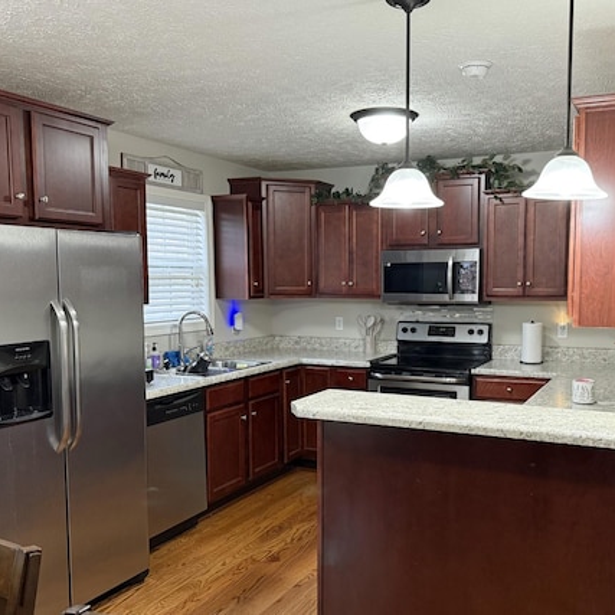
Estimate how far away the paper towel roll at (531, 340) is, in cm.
425.8
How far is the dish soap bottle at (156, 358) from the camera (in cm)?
391.1
